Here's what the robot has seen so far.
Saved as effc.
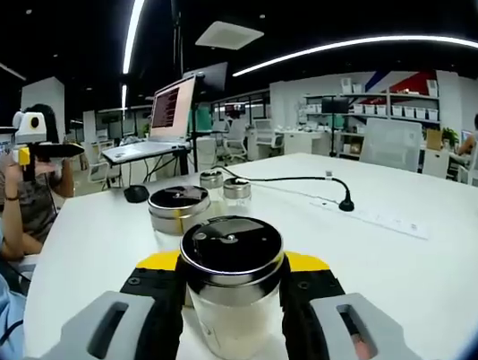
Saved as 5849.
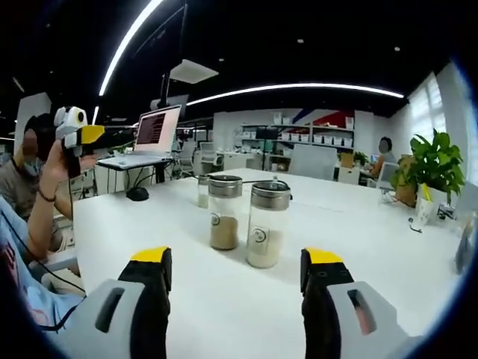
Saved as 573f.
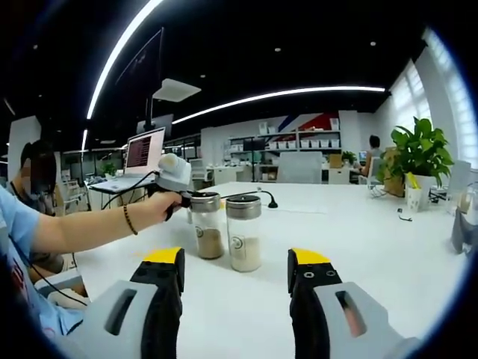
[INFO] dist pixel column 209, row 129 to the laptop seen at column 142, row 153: 554.8 cm
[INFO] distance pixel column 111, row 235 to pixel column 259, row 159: 419.8 cm
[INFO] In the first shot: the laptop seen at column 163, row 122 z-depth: 69.4 cm
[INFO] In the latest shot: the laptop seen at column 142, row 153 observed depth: 70.4 cm
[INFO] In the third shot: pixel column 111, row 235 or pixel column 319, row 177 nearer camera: pixel column 111, row 235
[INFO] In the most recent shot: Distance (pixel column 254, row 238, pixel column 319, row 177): 131.3 cm
